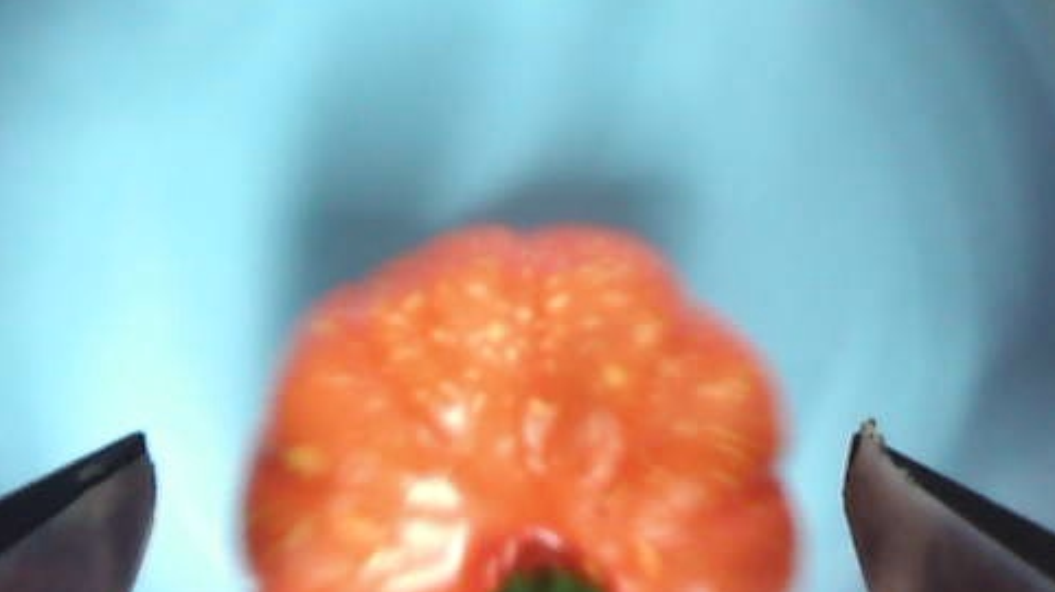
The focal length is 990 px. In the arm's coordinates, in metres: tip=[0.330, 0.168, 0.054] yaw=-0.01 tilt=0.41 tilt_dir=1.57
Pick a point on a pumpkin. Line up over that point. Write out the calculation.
Pumpkin: pixel (520, 494)
Going straight down, the gripper lands at: (503, 459)
Error right in the picture ≈ 0.003 m
Error up in the picture ≈ -0.004 m
Picture right, in the arm's axes = (cos(yaw), sin(yaw)) = (cos(-0.01), sin(-0.01)) = (1.000, -0.010)
Picture up, in the arm's axes = (-sin(yaw), cos(yaw)) = (0.010, 1.000)
Move = error right · picture right + error up · picture up = 0.003 · (1.000, -0.010) + (-0.004) · (0.010, 1.000) = (0.003, -0.004) m
New position = tip + move = (0.330, 0.168) + (0.003, -0.004) = (0.333, 0.164) m
Distance to move = √(0.003² + (-0.004)²) = 0.005 m
Already lined up (within 0.02 m)? 0.005 < 0.02, so yes
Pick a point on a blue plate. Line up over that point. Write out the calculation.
Blue plate: pixel (444, 31)
Going straight down, the gripper lands at: (503, 459)
Error right in the picture ≈ -0.012 m
Error up in the picture ≈ 0.071 m
Picture right, in the arm's axes = (cos(yaw), sin(yaw)) = (cos(-0.01), sin(-0.01)) = (1.000, -0.010)
Picture up, in the arm's axes = (-sin(yaw), cos(yaw)) = (0.010, 1.000)
Move = error right · picture right + error up · picture up = -0.012 · (1.000, -0.010) + 0.071 · (0.010, 1.000) = (-0.011, 0.071) m
New position = tip + move = (0.330, 0.168) + (-0.011, 0.071) = (0.319, 0.239) m
Distance to move = √((-0.011)² + 0.071²) = 0.072 m
Already lined up (within 0.02 m)? 0.072 ≥ 0.02, so no
